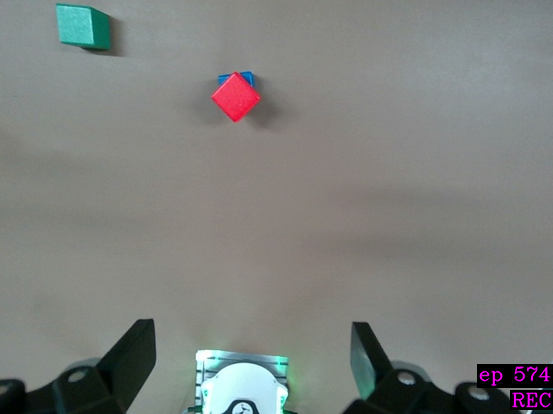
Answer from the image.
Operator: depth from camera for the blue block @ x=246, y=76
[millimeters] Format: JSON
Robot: {"answer_mm": 487}
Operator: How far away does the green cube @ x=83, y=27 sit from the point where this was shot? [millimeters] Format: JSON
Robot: {"answer_mm": 460}
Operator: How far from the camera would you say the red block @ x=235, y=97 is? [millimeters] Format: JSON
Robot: {"answer_mm": 455}
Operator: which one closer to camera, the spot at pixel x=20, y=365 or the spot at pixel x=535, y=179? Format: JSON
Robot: {"answer": "spot at pixel x=535, y=179"}
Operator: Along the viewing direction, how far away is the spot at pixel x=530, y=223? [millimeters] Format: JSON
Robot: {"answer_mm": 613}
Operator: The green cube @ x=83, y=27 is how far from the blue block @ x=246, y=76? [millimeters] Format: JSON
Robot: {"answer_mm": 234}
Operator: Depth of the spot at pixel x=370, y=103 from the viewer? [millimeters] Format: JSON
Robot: {"answer_mm": 544}
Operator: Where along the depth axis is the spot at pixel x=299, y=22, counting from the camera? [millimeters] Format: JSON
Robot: {"answer_mm": 506}
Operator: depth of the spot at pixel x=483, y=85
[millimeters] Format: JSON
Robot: {"answer_mm": 536}
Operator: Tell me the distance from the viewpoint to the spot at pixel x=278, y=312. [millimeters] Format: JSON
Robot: {"answer_mm": 674}
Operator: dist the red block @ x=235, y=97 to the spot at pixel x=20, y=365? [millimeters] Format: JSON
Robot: {"answer_mm": 745}
